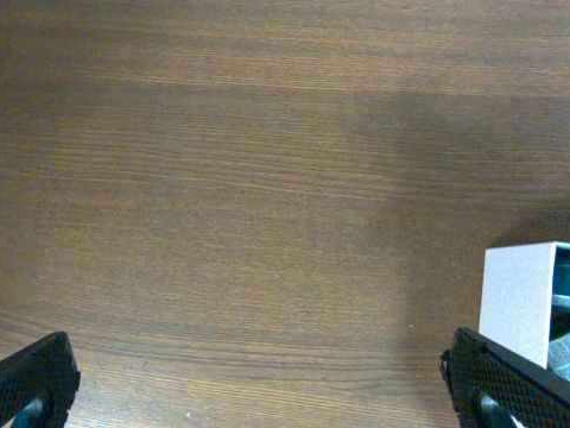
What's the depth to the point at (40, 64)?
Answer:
40.2 cm from the camera.
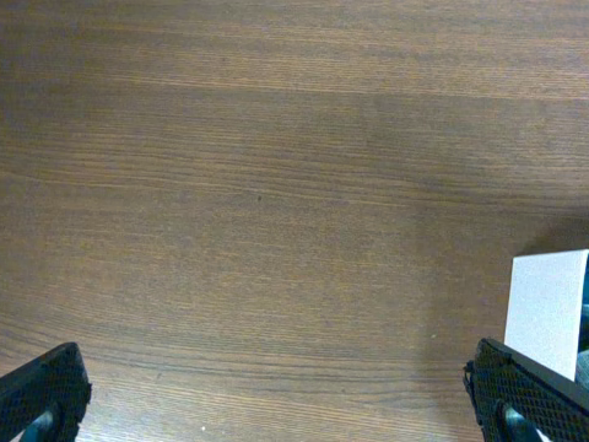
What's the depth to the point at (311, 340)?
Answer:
34.5 cm from the camera.
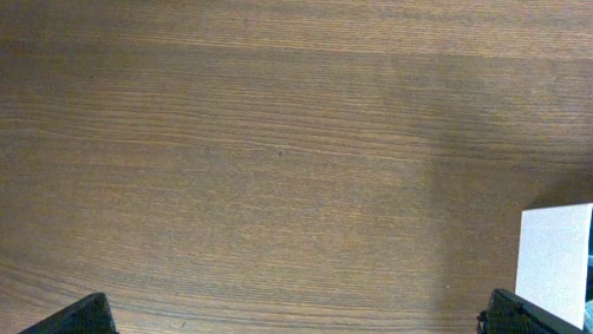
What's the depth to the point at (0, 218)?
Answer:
39.0 cm from the camera.
